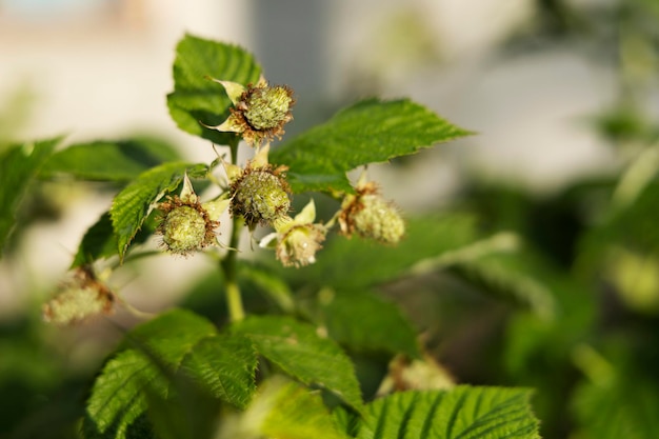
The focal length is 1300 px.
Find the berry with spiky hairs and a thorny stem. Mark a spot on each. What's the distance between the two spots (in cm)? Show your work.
Berry with spiky hairs: at (371, 216), depth ≈ 32.3 cm
Thorny stem: at (233, 261), depth ≈ 32.8 cm
Offset across the image ≈ 3.7 cm
Depth offset = 32.8 - 32.3 = 0.5 cm
Total distance = √(offset across the image² + depth offset²) = √(3.7² + 0.5²) = 3.7 cm
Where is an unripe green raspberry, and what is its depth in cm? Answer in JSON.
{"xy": [257, 111], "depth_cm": 29.8}
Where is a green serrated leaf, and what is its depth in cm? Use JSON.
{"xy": [360, 141], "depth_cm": 32.0}
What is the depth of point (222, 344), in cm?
30.6
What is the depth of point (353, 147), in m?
0.32
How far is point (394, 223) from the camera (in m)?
0.32
